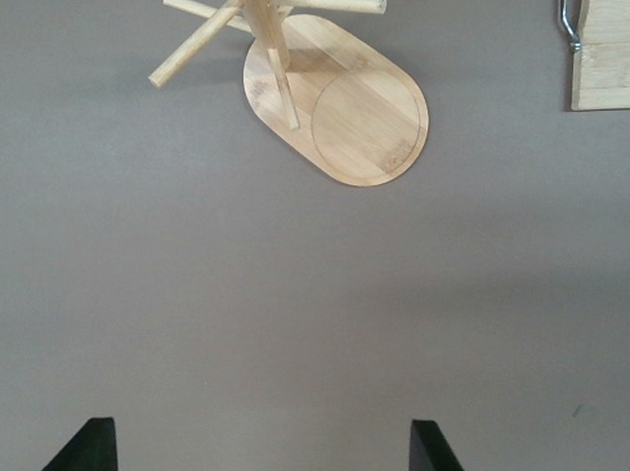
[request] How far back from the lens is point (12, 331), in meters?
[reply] 0.598m
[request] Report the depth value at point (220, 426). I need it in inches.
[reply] 24.3in
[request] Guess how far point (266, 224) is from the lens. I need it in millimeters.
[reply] 583mm
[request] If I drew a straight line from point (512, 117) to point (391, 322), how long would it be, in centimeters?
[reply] 26.9cm
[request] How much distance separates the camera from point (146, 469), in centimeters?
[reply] 62.5cm
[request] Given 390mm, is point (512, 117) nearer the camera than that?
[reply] no
